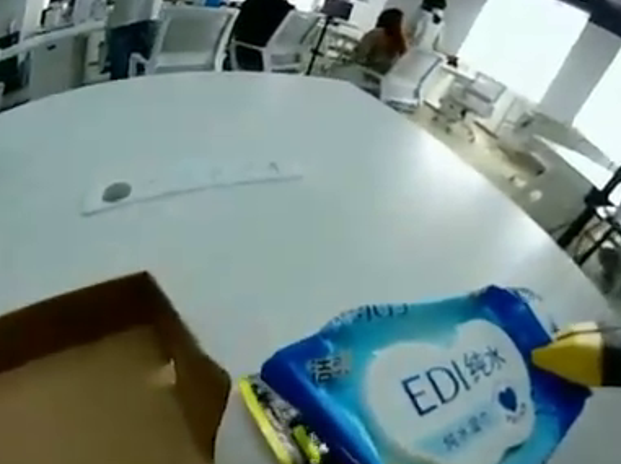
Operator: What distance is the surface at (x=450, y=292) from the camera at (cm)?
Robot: 35.6
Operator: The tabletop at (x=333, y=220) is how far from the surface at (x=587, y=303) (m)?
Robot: 0.438
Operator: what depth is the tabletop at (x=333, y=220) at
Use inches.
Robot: 16.1
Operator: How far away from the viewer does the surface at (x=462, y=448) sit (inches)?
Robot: 4.3
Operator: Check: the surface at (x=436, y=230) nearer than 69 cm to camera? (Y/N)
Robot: Y
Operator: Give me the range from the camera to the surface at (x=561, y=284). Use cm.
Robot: 44.0
